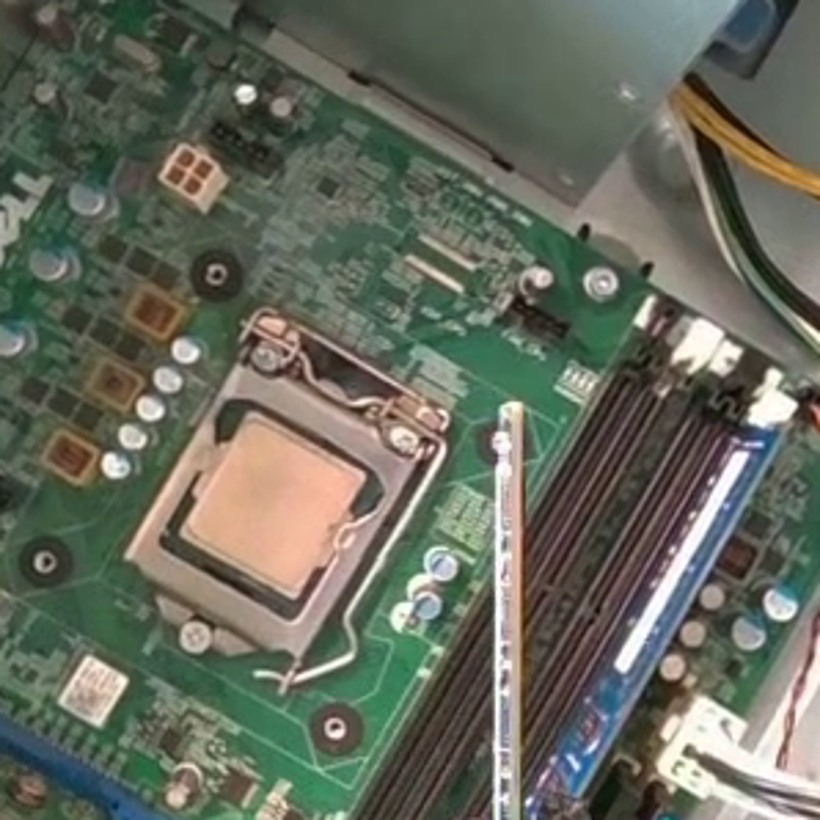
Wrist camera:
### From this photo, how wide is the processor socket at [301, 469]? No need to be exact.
5 centimetres

